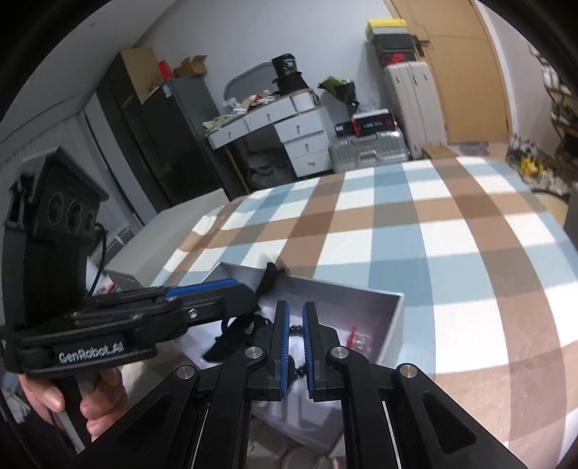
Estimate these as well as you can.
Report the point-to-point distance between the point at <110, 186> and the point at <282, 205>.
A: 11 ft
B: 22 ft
A
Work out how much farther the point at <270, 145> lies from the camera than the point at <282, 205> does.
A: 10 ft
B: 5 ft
B
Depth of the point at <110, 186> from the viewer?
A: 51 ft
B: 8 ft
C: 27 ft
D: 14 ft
B
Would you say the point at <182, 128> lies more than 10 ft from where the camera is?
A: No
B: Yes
A
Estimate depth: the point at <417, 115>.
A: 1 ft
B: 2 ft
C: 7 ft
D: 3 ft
D
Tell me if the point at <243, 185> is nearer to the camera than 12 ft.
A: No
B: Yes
B
